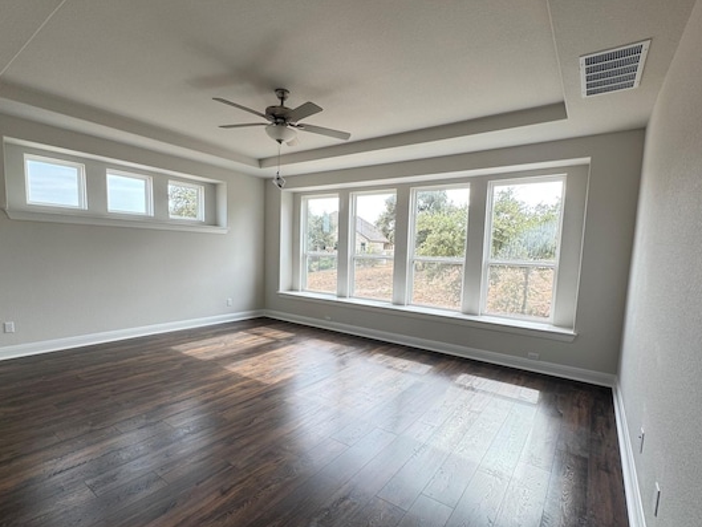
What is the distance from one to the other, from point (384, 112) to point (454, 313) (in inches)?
106

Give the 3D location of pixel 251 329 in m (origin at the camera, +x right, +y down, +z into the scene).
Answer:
(-1.59, 1.10, 5.73)

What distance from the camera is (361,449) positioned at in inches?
91.8

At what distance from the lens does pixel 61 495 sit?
6.10ft

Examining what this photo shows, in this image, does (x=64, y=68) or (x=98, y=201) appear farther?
(x=98, y=201)

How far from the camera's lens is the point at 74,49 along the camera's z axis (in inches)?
109

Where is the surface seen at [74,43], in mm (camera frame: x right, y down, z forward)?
(-1938, -1538, 2670)

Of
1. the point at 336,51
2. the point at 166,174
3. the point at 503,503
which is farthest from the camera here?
the point at 166,174

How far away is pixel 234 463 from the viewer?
7.08 ft

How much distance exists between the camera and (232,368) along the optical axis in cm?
387

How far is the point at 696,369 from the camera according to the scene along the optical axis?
3.72 feet

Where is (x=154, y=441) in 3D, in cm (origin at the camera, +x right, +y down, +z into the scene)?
(-134, 123, 239)

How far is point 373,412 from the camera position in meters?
2.88

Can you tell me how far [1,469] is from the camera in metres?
2.06

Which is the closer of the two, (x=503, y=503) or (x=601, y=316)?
(x=503, y=503)

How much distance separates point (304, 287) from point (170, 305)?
7.45 feet

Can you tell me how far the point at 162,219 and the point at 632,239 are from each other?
19.5 feet

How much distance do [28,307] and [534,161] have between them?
5.97 metres

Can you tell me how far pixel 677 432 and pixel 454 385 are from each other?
2.32 meters

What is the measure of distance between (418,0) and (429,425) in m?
2.81

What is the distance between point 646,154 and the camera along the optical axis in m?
3.03

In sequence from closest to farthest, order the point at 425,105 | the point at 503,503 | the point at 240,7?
the point at 503,503
the point at 240,7
the point at 425,105

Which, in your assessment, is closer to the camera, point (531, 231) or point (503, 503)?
point (503, 503)
